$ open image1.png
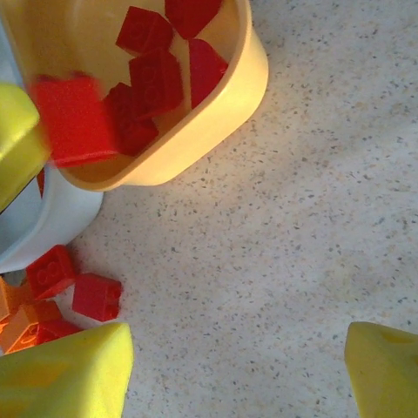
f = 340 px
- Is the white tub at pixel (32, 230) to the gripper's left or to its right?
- left
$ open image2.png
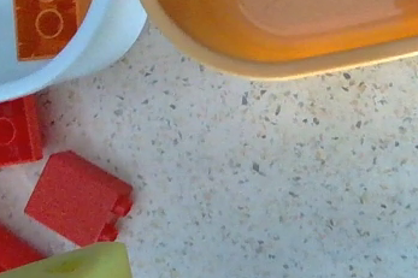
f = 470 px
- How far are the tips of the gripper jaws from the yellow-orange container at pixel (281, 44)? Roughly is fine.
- roughly 129mm
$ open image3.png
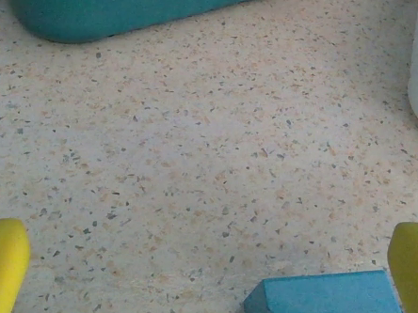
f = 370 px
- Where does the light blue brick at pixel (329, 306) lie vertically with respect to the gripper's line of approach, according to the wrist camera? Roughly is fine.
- 45mm down
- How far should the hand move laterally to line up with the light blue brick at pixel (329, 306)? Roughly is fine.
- 42mm right
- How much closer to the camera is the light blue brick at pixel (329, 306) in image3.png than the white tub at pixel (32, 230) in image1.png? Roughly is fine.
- 117mm
